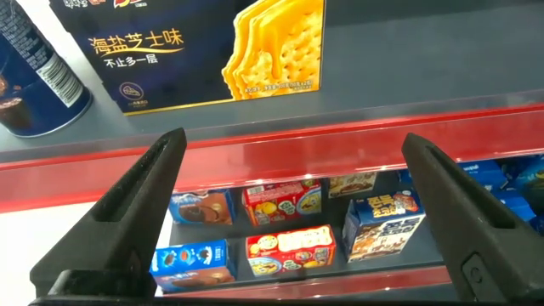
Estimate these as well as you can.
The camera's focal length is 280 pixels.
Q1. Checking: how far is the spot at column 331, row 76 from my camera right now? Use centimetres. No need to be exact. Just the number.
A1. 24

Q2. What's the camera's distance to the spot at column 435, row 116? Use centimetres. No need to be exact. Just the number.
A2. 21

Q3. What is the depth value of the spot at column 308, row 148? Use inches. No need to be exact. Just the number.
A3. 8

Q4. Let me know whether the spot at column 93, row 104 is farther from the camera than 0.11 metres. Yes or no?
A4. Yes

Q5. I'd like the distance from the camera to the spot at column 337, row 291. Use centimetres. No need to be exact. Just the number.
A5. 51

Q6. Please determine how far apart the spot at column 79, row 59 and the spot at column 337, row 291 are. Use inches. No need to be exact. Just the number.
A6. 21

